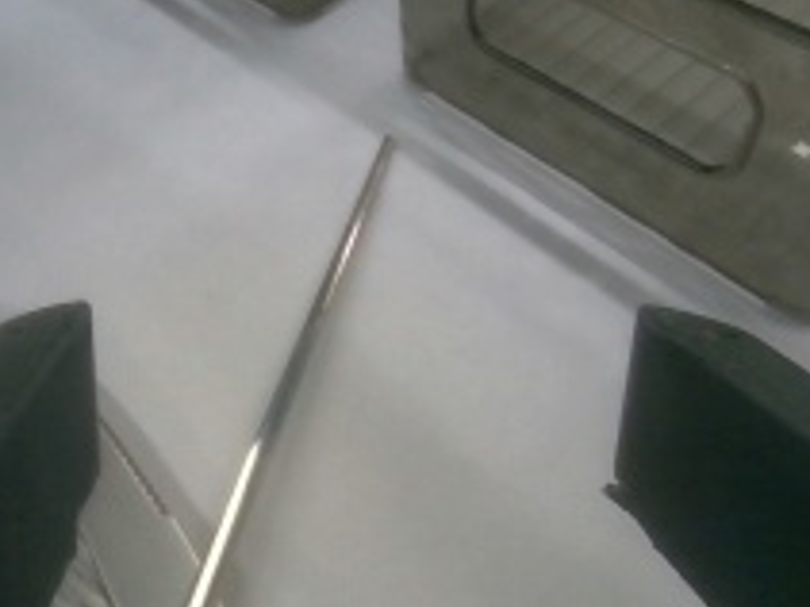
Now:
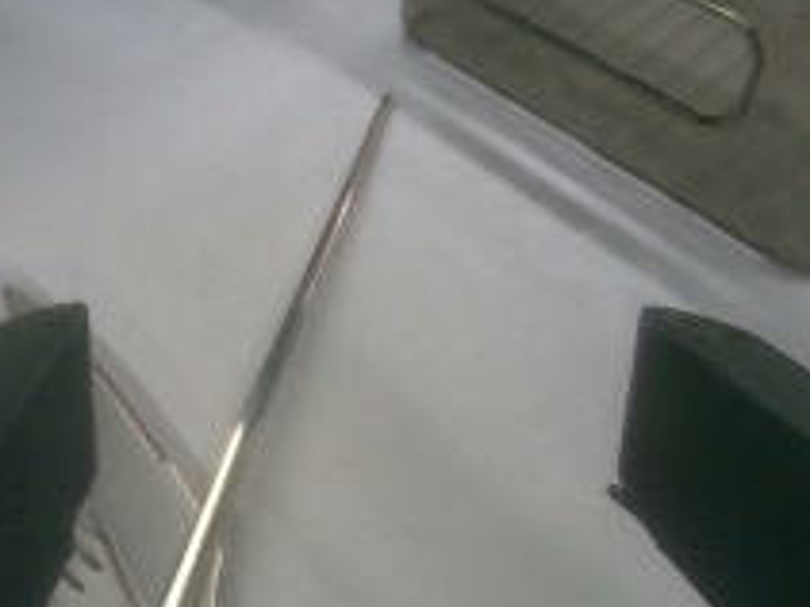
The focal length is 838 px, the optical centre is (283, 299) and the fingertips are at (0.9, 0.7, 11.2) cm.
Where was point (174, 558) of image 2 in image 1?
out of view
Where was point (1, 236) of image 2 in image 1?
[2, 279]
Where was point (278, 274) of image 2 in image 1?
[281, 319]
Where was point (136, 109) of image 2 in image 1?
[138, 149]
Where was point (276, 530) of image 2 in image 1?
[278, 585]
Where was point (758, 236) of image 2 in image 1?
[760, 282]
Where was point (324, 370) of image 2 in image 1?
[327, 416]
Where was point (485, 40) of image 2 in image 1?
[485, 81]
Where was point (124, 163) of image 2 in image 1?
[126, 204]
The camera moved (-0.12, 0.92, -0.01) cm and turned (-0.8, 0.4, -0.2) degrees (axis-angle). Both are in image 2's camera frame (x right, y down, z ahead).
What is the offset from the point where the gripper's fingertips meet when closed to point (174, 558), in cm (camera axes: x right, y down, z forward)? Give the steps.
Match in image 1: out of view, so can't triangulate
Depth by eye ≈ 18.1 cm
Right of the camera = (x - centre x) × depth / focal length = (174 - 283) × 18.1 / 838 = -2.4 cm
Down from the camera = (y - centre y) × depth / focal length = (558 - 299) × 18.1 / 838 = 5.6 cm
Offset = (right, down, depth) - fingertips = (-2.4, 5.6, 18.1) - (0.9, 0.7, 11.2) = (-3.3, 4.9, 6.9) cm
Would closing now pinch that exact spot? no
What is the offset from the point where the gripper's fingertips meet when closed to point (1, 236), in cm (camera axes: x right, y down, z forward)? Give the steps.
Match in image 1: (2, 279)
Lens distortion: small
Without the rotation = (2, 279) rotated by (0.8, -0.4, 0.2) degrees = (-5, 266)
Parallax in y = 266 - 236 = 30 px
Pixels from centre = 266 - 299 = -33 px
Depth = (focal length × move down - pixels from centre × move ahead) / parallax = (838 × 0.92 - (-33) × (-0.01)) / 30 = (770.96 - 0.33) / 30 = 770.63 / 30 = 25.7 cm
Right of the camera = (x - centre x) × depth / focal length = (1 - 283) × 25.7 / 838 = -8.6 cm
Down from the camera = (y - centre y) × depth / focal length = (236 - 299) × 25.7 / 838 = -1.9 cm
Offset = (right, down, depth) - fingertips = (-8.6, -1.9, 25.7) - (0.9, 0.7, 11.2) = (-9.5, -2.6, 14.5) cm
Would closing now pinch that exact spot? no
